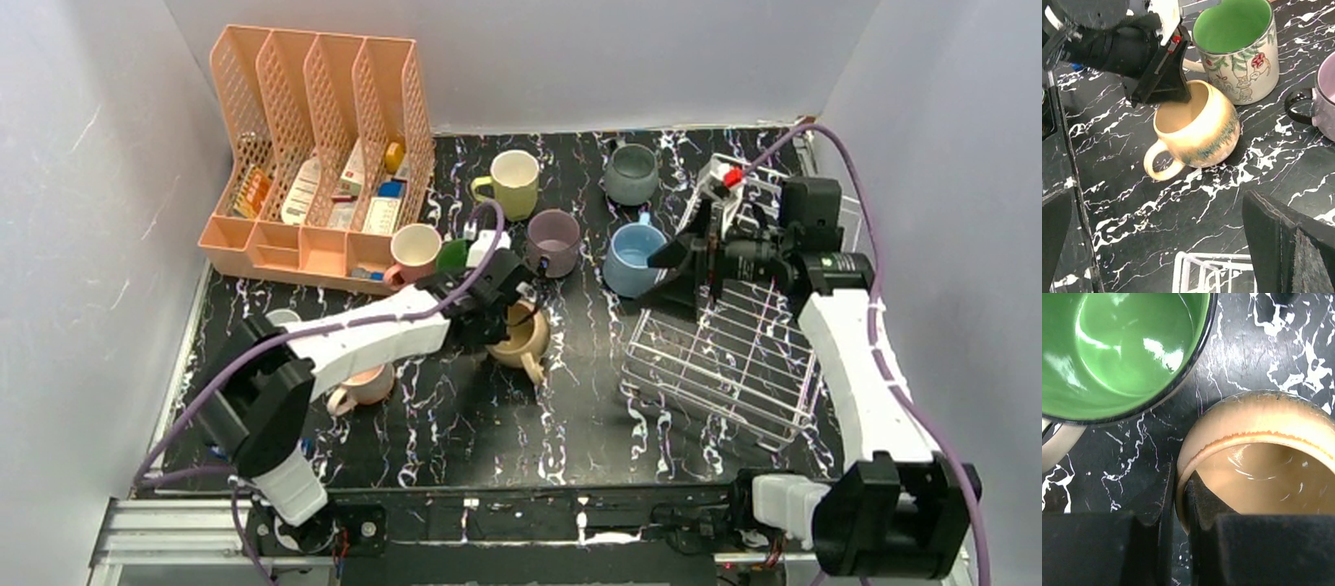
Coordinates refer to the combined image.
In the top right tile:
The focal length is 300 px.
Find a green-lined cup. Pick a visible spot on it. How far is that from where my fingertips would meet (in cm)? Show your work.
Where the fingertips would meet: pixel (1157, 195), depth: about 14.9 cm
Green-lined cup: pixel (1234, 22), depth: about 41.4 cm
Ahead = object depth - fingertip depth = 41.4 - 14.9 = 26.5 cm
Right of the fingertips: about 9.3 cm
Down from the fingertips: about -21.1 cm
Straight-line distance = sqrt(ahead^2 + right^2 + down^2) = sqrt(26.5^2 + 9.3^2 + (-21.1)^2) = 35.1 cm
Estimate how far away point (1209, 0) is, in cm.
26.3
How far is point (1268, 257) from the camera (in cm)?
11.3
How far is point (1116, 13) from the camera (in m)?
0.209
